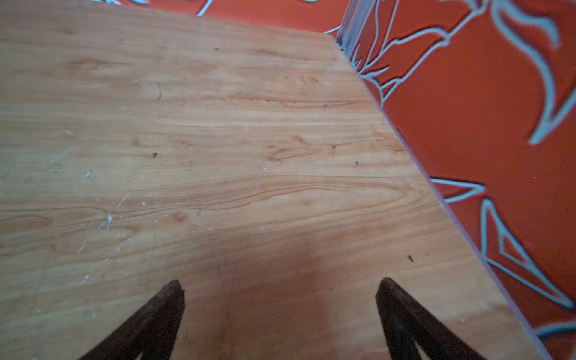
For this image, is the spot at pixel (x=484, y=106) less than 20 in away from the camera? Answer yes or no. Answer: yes
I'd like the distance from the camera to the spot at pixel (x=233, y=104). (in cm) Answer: Somewhere near 23.7 cm.
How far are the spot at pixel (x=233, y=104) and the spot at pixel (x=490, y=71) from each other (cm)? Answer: They're about 30.0 cm apart.
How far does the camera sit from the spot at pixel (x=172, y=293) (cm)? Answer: I'd estimate 8.6 cm.
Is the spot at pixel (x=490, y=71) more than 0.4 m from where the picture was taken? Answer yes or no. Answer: no
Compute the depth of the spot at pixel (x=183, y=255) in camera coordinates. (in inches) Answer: That's 5.6 in.
